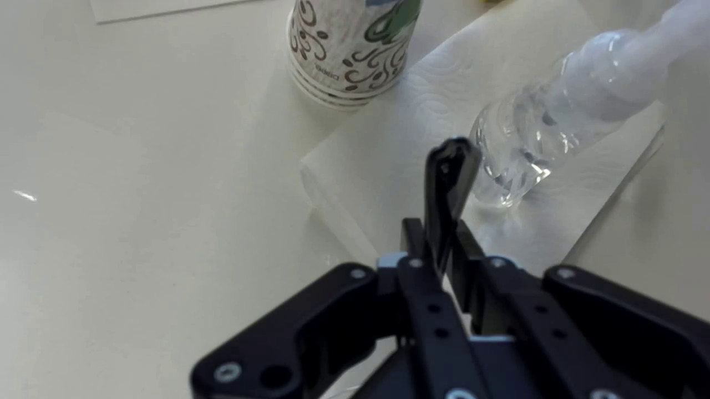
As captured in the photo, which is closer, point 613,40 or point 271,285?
point 613,40

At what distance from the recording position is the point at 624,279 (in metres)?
0.32

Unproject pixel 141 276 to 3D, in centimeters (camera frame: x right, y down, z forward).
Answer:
(-13.0, 4.5, 24.4)

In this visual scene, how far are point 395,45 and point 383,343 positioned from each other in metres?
0.19

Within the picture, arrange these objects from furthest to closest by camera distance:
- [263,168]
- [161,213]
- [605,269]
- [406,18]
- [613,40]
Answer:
[605,269]
[263,168]
[161,213]
[406,18]
[613,40]

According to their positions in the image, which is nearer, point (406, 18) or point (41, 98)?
point (406, 18)

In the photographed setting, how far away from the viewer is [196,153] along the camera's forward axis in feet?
0.88

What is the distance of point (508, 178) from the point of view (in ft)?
0.90

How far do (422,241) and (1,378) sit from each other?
24.0cm

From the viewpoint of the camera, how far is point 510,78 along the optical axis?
33.0 centimetres

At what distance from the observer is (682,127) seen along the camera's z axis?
368 mm

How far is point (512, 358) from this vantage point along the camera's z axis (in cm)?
9.0

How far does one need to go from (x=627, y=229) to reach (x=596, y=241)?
3.3 centimetres

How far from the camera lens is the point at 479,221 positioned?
295 millimetres

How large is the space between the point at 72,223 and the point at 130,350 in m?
0.08

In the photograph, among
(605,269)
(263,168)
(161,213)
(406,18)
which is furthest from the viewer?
(605,269)

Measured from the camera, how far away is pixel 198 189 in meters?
0.26

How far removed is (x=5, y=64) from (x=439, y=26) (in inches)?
12.03

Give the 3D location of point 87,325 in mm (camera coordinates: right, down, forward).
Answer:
(-154, 71, 232)

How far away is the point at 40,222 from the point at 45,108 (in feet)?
0.24

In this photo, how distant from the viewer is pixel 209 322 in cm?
24.6

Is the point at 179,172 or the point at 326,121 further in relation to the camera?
the point at 326,121

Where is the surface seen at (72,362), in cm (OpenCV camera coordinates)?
(-15.9, 9.0, 22.7)
